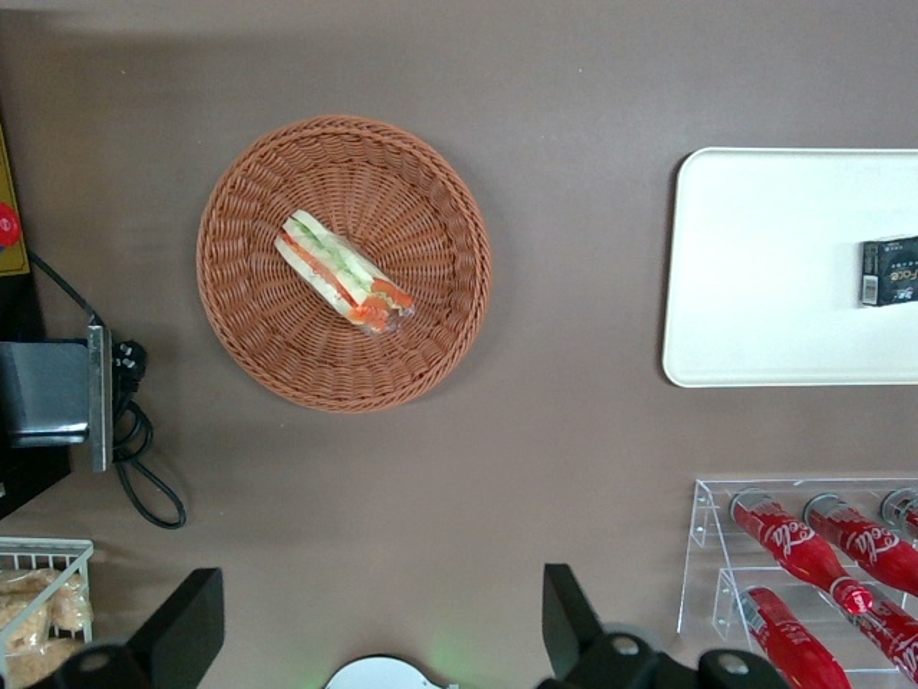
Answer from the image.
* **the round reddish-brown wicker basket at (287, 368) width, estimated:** 289 mm
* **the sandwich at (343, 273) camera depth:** 499 mm
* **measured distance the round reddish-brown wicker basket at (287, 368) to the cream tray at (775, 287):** 553 mm
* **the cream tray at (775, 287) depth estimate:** 632 mm
